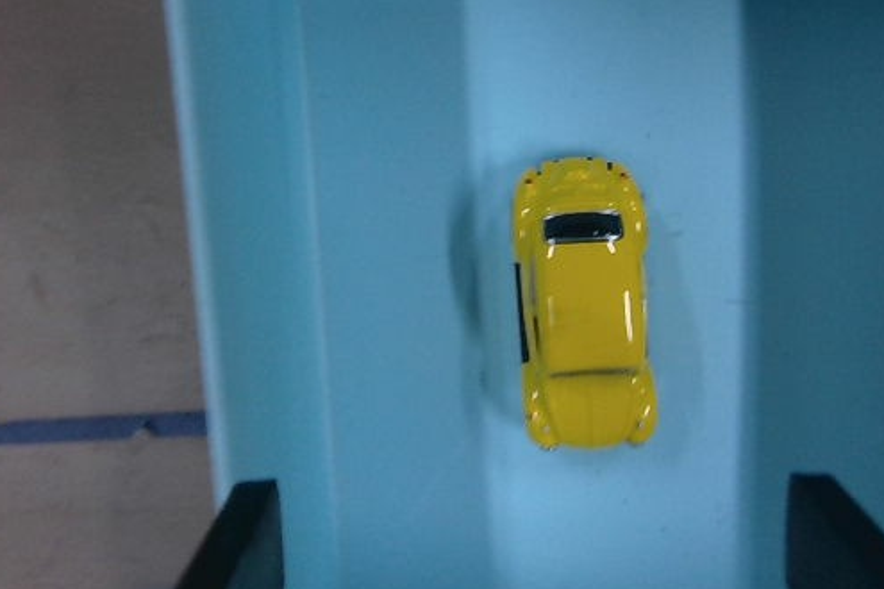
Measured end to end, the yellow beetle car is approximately 0.098 metres.
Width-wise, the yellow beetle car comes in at 0.040 metres.
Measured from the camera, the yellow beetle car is 0.265 metres away.
